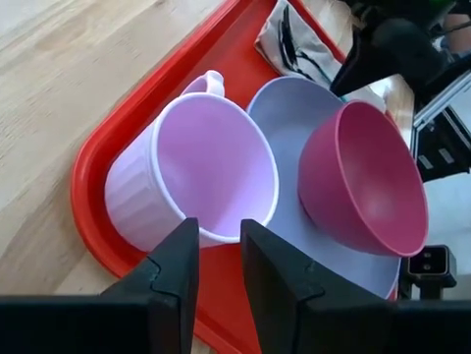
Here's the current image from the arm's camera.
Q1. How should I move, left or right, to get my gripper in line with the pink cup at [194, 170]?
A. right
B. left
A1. B

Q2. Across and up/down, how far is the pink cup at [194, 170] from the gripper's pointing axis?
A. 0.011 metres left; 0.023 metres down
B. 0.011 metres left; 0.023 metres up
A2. A

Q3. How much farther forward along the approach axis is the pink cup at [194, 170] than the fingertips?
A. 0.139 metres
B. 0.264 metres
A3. A

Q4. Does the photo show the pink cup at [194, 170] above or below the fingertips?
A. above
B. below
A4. A

